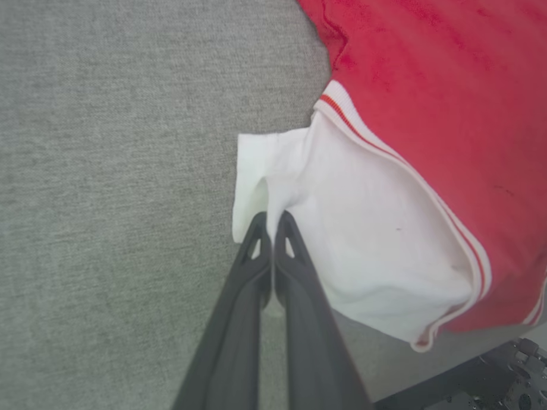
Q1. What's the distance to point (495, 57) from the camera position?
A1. around 0.185 meters

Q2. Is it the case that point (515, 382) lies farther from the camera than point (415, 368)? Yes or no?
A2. yes

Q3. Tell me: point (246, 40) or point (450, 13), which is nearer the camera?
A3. point (246, 40)

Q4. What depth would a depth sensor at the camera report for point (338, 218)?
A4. around 0.134 meters

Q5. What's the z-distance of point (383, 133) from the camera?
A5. around 0.146 meters

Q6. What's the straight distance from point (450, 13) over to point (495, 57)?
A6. around 0.044 meters

